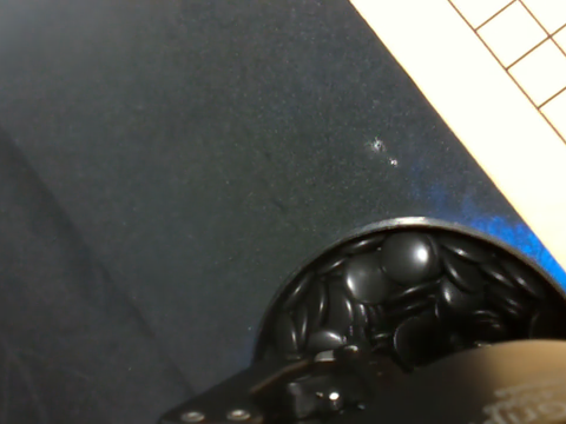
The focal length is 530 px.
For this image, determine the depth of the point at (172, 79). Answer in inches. Around 10.7in.
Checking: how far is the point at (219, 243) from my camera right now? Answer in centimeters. Around 26.6cm.
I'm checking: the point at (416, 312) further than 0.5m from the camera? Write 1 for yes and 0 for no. 0
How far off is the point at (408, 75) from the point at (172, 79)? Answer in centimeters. Around 11.7cm.
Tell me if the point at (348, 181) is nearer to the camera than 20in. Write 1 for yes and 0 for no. 1
